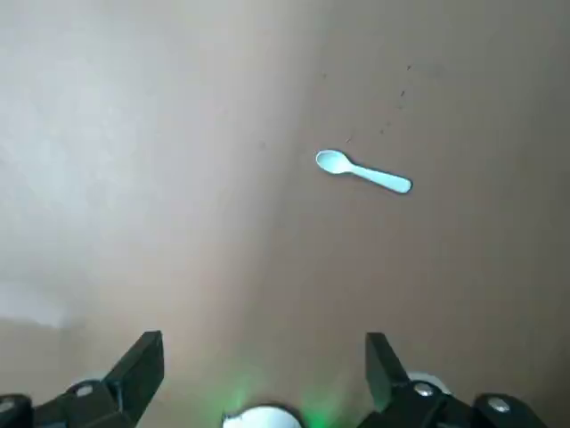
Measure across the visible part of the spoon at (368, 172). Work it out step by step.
True size ≈ 16.1 cm
Edge pixels: (315, 155), (411, 187)
Apparent size = √((411 - 315)² + (187 - 155)²) = 101 px
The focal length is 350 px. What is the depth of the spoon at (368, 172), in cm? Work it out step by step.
Distance from the camera = focal length × true size / apparent size = 350 × 16.1 / 101 = 55.8 cm
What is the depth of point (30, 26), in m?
0.48
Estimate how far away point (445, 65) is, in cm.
48.5
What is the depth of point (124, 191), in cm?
55.9
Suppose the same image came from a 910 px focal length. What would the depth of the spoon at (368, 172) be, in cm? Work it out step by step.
Distance from the camera = focal length × true size / apparent size = 910 × 16.1 / 101 = 145.1 cm
